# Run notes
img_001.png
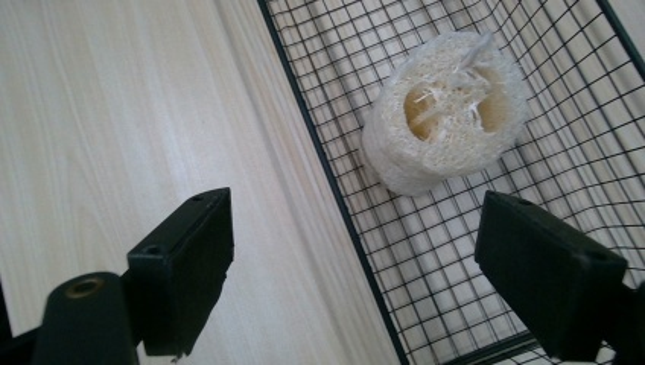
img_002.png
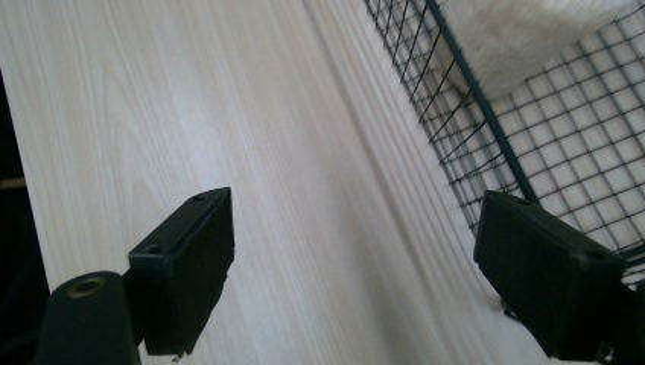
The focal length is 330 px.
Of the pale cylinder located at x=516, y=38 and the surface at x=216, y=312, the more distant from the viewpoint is the surface at x=216, y=312.
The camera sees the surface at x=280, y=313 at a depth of 185 mm.
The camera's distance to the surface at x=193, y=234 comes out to 73 mm.
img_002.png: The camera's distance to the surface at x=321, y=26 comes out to 213 mm.
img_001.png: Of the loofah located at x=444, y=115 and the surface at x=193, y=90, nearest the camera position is the loofah located at x=444, y=115.
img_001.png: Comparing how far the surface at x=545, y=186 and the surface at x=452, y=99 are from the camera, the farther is the surface at x=545, y=186.
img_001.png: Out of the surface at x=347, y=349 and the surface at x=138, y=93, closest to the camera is the surface at x=347, y=349.
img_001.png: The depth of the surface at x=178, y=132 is 238 mm.
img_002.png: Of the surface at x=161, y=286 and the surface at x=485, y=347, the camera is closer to the surface at x=161, y=286.
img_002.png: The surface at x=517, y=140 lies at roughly 190 mm from the camera.
